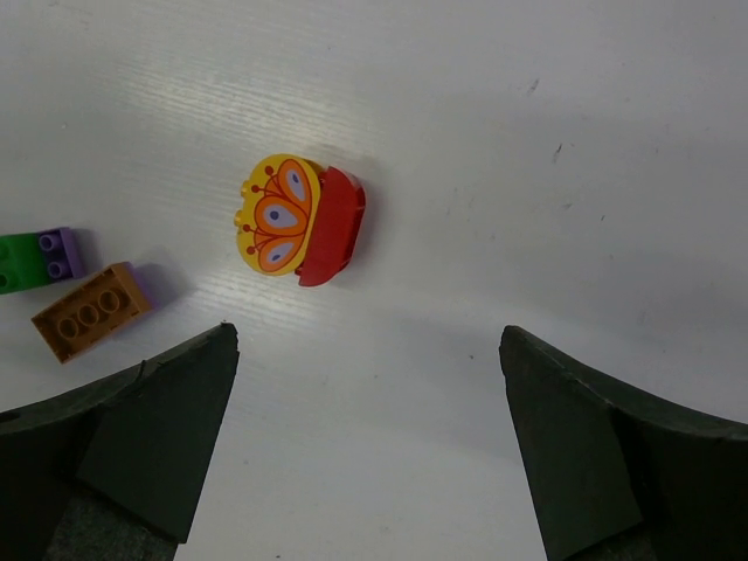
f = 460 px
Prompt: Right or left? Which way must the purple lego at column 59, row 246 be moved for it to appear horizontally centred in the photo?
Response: Right.

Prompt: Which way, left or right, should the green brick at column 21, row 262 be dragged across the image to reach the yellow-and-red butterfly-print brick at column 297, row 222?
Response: Right.

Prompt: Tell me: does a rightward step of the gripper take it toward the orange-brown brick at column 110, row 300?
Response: No.

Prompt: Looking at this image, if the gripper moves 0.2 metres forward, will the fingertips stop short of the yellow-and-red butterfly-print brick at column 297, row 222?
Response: No.

